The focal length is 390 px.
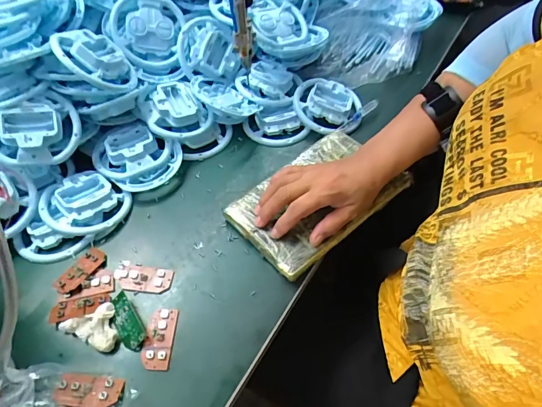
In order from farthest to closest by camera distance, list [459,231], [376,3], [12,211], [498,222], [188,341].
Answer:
[376,3] > [12,211] > [188,341] > [459,231] > [498,222]

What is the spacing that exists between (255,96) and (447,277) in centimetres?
40.8

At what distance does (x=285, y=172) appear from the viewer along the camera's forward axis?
1.506ft

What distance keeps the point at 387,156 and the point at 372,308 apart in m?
0.329

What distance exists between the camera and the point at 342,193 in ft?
1.371

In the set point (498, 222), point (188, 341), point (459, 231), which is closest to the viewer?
point (498, 222)

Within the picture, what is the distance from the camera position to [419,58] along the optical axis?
662mm

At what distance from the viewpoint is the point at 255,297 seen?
1.398ft

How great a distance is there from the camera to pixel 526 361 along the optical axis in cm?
19.4

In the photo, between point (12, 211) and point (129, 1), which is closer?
point (12, 211)

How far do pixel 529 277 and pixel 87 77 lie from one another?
0.472 meters

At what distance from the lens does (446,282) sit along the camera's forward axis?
0.824 ft

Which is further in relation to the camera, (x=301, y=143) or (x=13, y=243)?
(x=301, y=143)

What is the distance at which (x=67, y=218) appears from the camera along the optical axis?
463 mm

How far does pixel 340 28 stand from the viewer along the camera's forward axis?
67.8 cm

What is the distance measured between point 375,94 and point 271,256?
1.160ft

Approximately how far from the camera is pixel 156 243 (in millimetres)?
469

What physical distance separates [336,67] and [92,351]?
0.537m

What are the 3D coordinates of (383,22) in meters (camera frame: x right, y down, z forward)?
(0.193, -0.312, 0.669)

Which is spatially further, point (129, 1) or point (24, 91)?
point (129, 1)

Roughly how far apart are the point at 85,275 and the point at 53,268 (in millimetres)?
49

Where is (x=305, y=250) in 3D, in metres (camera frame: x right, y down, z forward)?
(0.038, 0.052, 0.432)

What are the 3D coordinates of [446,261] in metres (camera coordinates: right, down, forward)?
(0.117, 0.038, 0.260)
